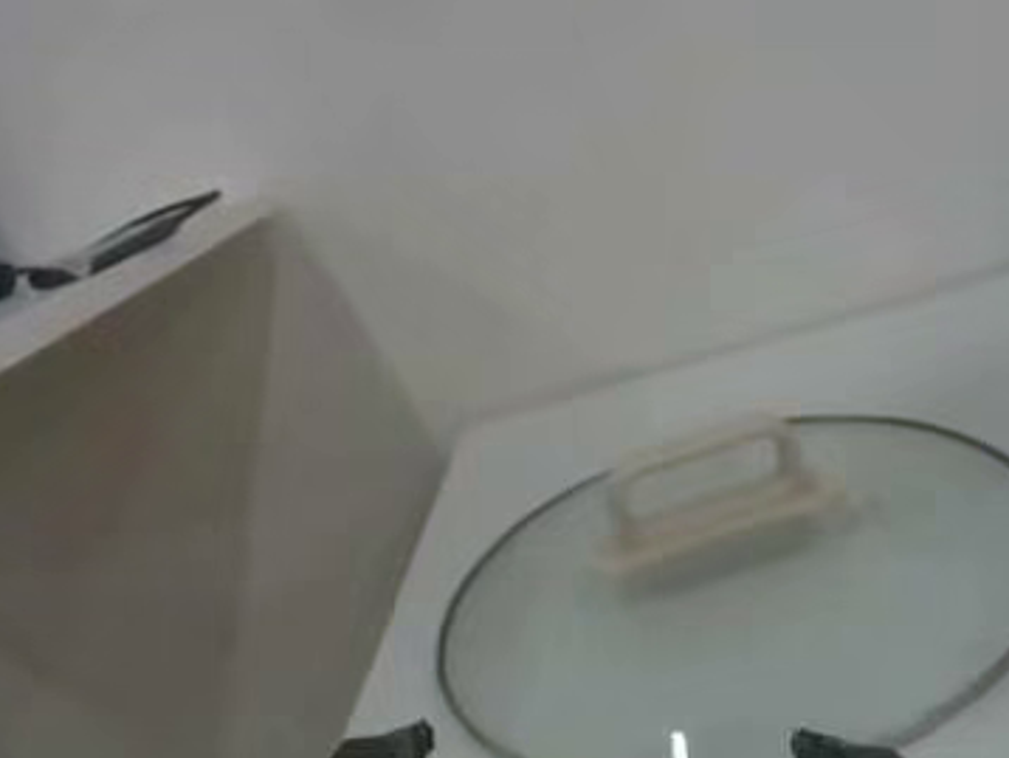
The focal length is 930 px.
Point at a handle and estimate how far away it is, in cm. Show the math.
Pixel: (784, 497)
Edge pixels: (612, 520), (805, 459)
Apparent size = sqrt((805 - 612)^2 + (520 - 459)^2) = 202 px
True size: about 9.0 cm
Distance = focal length * true size / apparent size = 930 * 9.0 / 202 = 41.4 cm
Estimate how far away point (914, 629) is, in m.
0.356
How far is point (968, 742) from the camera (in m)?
0.303
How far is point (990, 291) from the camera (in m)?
0.617
